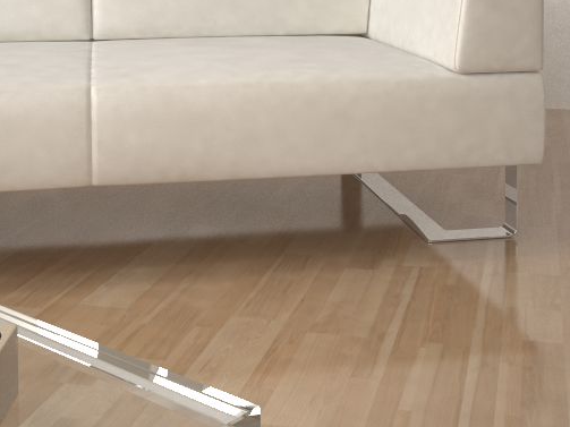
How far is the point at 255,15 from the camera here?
2413 millimetres

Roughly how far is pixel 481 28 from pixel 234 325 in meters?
0.72

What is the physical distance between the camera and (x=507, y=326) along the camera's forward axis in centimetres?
172

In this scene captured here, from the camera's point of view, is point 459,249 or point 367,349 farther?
point 459,249

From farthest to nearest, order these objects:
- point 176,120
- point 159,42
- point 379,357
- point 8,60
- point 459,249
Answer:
point 159,42
point 459,249
point 8,60
point 176,120
point 379,357

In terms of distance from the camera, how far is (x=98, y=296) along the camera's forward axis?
73.5 inches

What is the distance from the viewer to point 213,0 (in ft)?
7.84

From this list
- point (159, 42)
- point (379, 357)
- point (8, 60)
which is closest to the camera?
point (379, 357)

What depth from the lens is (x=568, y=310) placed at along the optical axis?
5.85 ft

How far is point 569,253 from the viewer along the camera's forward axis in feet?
6.83

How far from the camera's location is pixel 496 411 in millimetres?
1441

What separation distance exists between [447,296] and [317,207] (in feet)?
2.03

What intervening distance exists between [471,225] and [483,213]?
0.35ft

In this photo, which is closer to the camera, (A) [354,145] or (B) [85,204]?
(A) [354,145]

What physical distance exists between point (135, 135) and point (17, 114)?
212 mm

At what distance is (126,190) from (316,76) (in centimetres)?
86

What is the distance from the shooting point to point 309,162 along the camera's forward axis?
1.91m

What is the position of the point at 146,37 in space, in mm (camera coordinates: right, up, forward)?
(-336, 418, 2383)

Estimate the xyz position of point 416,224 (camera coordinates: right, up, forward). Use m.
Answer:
(0.29, -0.02, 2.26)

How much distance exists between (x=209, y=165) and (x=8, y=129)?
0.37 m

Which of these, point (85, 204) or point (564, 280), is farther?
point (85, 204)

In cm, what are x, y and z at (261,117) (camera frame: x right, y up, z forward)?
(-4, 18, 186)

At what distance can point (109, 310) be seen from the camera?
5.90ft
